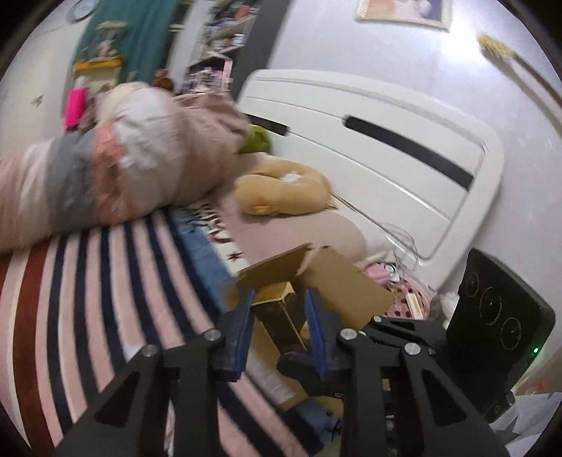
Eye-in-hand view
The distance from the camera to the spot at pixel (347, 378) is 6.8 cm.
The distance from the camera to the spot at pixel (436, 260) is 54.3 cm.
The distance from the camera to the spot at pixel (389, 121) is 60.9 cm.
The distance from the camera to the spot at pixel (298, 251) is 30.4 cm.
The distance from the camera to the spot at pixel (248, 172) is 74.7 cm.
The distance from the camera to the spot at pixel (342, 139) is 75.3 cm.
